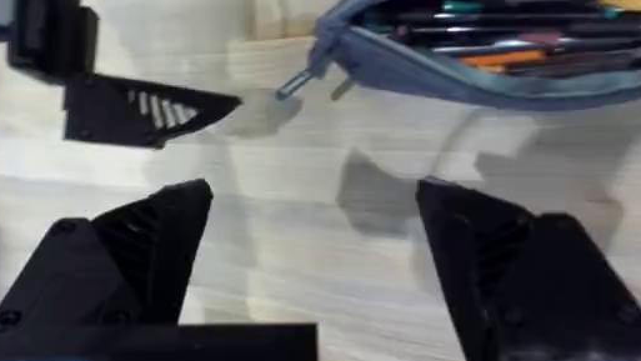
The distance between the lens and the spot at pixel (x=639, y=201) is 0.289 m.
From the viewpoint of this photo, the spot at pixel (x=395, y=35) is 0.288 m away.
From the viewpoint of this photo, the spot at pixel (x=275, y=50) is 0.380 m away.
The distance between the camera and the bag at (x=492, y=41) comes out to 0.273 m.
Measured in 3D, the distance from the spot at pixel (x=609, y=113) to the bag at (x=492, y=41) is 0.090 m.
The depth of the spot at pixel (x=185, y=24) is 0.414 m.
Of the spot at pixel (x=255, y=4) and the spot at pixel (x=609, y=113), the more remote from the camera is the spot at pixel (x=255, y=4).
